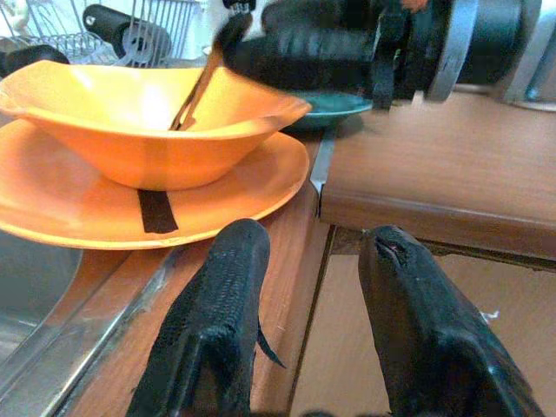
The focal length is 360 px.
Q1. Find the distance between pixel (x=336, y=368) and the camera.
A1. Approximately 437 millimeters.

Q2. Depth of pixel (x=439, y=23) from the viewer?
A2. Approximately 151 millimeters.

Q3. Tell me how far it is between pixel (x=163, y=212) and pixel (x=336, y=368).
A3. Approximately 334 millimeters.

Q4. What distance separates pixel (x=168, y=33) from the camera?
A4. Approximately 589 millimeters.

